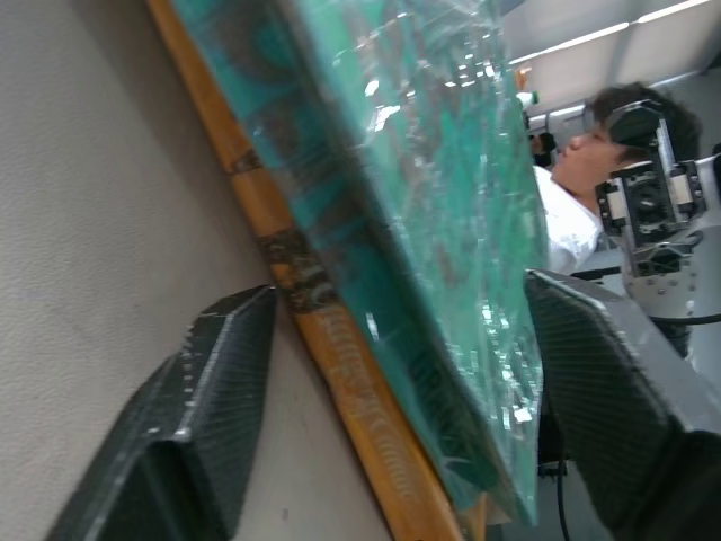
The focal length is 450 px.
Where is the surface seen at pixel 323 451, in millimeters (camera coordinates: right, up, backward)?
(-9, -45, -111)

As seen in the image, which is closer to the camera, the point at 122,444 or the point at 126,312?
the point at 122,444

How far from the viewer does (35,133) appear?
7.5 cm

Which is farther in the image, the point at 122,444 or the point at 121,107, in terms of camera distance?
the point at 121,107

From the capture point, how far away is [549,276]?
0.317 feet

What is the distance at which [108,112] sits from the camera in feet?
0.283

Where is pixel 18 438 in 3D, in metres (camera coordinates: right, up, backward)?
(-0.051, -0.025, -0.066)

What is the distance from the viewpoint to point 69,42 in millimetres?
83

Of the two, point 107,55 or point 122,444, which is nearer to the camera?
point 122,444

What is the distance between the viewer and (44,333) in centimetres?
7.1

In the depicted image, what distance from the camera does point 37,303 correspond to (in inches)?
2.79

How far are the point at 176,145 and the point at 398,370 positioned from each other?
0.069 metres

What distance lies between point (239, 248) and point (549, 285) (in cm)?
7.0

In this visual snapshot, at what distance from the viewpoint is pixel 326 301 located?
4.00 inches

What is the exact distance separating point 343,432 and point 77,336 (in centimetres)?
7.2

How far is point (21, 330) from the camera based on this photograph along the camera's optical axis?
6.8cm

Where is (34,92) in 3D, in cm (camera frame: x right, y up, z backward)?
(-5.7, 3.1, -7.6)

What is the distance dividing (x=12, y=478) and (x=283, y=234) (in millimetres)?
62

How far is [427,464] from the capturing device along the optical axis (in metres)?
0.113

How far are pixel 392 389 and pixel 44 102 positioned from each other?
3.47 inches
